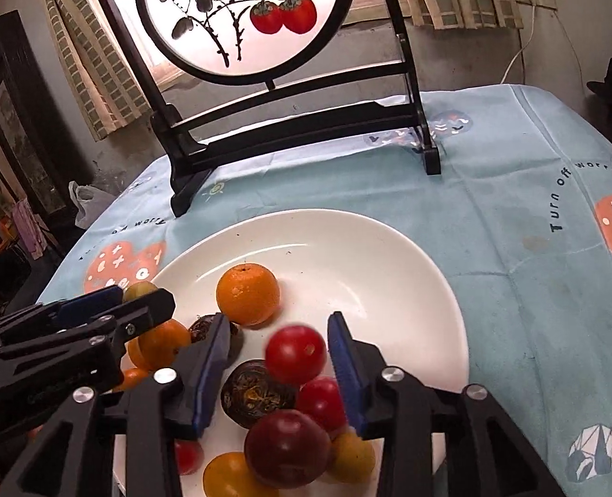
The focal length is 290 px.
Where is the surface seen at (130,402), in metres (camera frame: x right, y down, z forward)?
(-0.046, 0.042, 0.059)

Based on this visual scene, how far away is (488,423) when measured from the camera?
0.06 m

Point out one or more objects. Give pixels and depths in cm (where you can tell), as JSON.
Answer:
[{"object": "dark fruit", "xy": [256, 394], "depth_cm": 14.3}, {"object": "round painted screen", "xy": [284, 118]}, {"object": "white plate", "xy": [378, 249], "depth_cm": 20.2}, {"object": "red tomato", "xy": [295, 354], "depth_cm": 14.9}]

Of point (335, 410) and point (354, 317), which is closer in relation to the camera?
point (335, 410)

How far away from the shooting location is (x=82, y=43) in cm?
64.8

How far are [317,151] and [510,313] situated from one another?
32.1 centimetres

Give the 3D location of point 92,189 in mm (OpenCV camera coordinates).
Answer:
(-864, -241, 935)

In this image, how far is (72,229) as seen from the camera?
126.7 centimetres

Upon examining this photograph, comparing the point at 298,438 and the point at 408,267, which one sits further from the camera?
the point at 408,267

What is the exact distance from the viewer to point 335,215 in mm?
229

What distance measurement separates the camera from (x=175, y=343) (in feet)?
0.54

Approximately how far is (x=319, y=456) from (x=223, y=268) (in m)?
0.19

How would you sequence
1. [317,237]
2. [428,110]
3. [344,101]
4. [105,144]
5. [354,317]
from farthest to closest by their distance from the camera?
[105,144] → [344,101] → [428,110] → [317,237] → [354,317]

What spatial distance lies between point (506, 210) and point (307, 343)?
0.20 m

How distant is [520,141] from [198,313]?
402 mm

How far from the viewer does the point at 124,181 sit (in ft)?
4.12

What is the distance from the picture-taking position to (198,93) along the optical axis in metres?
0.93

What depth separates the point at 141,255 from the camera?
331 millimetres
